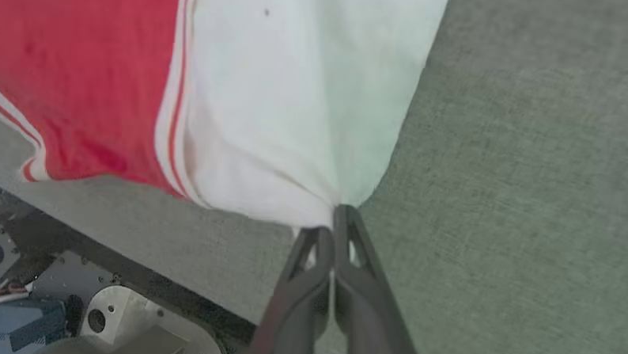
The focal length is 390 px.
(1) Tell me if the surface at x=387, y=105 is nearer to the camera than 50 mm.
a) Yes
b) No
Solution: b
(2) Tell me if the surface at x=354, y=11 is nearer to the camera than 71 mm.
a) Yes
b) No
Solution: b
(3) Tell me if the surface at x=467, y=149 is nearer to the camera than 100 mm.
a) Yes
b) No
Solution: b
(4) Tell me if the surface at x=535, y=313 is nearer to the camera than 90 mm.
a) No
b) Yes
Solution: a
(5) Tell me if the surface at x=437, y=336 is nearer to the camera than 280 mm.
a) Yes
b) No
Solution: a
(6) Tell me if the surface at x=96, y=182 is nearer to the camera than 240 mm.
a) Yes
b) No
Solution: a
